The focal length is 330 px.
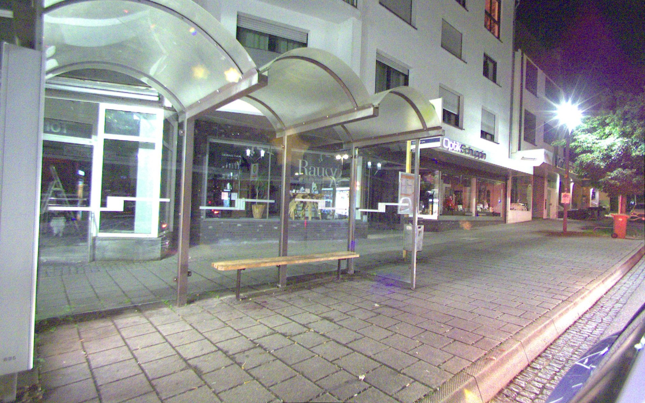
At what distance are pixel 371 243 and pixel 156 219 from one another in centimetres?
572

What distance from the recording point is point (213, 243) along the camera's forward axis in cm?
882

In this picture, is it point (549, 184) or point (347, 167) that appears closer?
point (347, 167)

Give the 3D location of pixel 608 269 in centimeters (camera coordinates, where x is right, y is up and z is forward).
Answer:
(563, -134, 647)

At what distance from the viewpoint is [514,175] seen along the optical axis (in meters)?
20.9

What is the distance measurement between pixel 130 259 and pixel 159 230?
4.12 ft

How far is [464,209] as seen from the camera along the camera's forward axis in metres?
15.7

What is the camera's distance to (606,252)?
8.56 m

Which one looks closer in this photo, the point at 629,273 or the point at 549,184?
the point at 629,273

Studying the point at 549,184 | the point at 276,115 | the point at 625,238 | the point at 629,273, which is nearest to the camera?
the point at 276,115

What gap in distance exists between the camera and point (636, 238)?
39.0 feet

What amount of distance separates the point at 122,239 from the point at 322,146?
5.84 m

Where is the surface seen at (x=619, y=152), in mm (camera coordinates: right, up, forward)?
(11956, 1702, 13238)

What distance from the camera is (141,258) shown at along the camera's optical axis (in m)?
6.63

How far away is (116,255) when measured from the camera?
654 cm

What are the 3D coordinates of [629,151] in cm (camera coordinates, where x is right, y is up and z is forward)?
(1210, 172, 1298)

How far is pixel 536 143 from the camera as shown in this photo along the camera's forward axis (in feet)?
66.7

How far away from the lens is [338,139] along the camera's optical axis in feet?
34.0

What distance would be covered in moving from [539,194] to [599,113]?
9012 mm

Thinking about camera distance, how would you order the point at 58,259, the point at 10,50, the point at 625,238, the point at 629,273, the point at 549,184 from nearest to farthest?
1. the point at 10,50
2. the point at 58,259
3. the point at 629,273
4. the point at 625,238
5. the point at 549,184

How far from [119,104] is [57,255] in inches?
119

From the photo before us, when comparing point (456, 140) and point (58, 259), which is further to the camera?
point (456, 140)

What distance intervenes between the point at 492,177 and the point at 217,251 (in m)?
14.9
